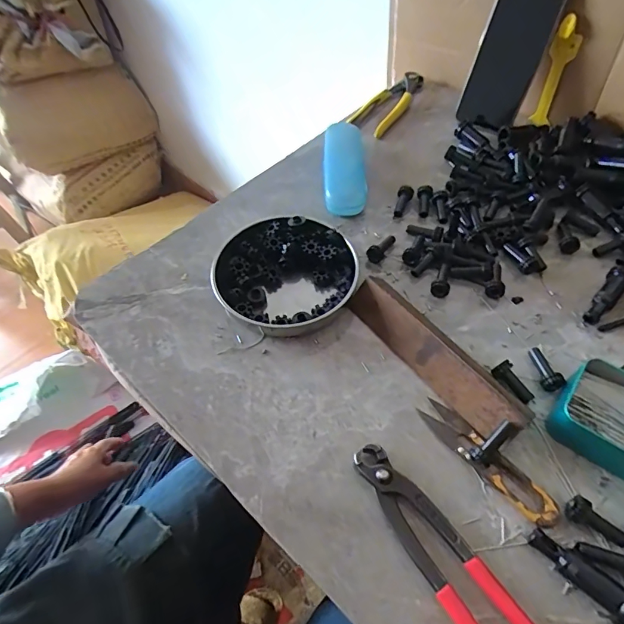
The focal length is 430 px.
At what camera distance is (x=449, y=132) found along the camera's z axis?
0.58 meters

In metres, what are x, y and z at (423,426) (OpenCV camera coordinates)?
(0.092, 0.094, 0.351)

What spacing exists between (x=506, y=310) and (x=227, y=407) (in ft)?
0.92

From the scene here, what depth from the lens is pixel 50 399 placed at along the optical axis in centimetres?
130.0

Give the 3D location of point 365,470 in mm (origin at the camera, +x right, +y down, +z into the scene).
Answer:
(40, 119, 321)

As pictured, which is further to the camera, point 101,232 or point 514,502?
point 101,232

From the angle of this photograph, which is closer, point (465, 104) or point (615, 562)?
point (615, 562)

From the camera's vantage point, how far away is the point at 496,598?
0.924 feet

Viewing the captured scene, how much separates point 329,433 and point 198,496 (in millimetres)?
242

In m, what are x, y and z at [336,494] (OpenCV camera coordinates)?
(0.018, 0.138, 0.323)

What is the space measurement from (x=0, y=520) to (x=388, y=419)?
0.41 m

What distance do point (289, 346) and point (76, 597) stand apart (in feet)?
1.08

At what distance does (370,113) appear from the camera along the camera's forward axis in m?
0.64

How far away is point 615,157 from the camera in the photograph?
1.669 feet

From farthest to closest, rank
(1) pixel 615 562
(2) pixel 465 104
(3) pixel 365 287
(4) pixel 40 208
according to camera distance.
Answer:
(4) pixel 40 208, (2) pixel 465 104, (3) pixel 365 287, (1) pixel 615 562

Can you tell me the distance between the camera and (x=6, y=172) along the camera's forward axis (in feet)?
5.96

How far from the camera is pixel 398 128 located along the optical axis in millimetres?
614

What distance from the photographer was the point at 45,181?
1.58 meters

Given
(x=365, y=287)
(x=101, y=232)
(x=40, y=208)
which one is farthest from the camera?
(x=40, y=208)

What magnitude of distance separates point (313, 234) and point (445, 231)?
0.486ft

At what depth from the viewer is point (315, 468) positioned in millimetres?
335

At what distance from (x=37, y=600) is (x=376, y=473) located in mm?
378

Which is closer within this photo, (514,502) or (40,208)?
(514,502)
